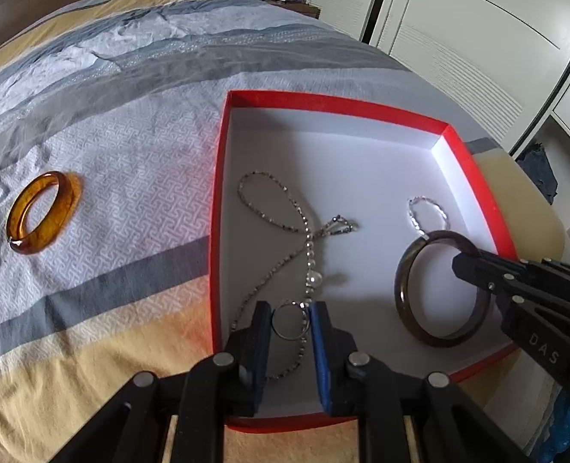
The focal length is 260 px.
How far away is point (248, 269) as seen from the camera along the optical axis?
0.148 meters

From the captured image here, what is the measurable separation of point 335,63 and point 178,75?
21.9 centimetres

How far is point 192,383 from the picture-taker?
0.198 feet

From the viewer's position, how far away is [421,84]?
0.356 metres

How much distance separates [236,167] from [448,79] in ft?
3.664

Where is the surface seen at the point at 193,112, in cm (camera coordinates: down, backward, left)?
(-10.8, -21.0, 8.3)

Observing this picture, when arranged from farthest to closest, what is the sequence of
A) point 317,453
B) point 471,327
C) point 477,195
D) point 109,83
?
point 109,83
point 477,195
point 471,327
point 317,453

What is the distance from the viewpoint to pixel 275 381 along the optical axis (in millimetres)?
118

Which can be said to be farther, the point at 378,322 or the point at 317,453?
the point at 378,322

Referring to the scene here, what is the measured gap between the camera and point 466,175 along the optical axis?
189 millimetres

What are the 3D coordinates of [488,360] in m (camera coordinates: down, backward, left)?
(0.074, -0.105, -0.118)

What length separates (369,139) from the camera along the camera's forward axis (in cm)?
22.1

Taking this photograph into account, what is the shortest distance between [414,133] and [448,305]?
0.158 m

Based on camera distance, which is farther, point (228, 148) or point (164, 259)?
point (228, 148)

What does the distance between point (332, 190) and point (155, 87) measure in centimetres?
22.4

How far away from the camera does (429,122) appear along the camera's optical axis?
0.204m

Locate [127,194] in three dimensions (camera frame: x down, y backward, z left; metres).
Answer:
(-0.026, -0.159, 0.110)

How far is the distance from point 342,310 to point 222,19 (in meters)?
0.675

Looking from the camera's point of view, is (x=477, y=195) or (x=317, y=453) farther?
(x=477, y=195)

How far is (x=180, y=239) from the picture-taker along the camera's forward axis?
150 mm

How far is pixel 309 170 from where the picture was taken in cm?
19.3

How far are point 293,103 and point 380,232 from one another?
11.7 centimetres

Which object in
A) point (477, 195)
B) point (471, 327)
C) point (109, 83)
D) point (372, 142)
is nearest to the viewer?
point (471, 327)
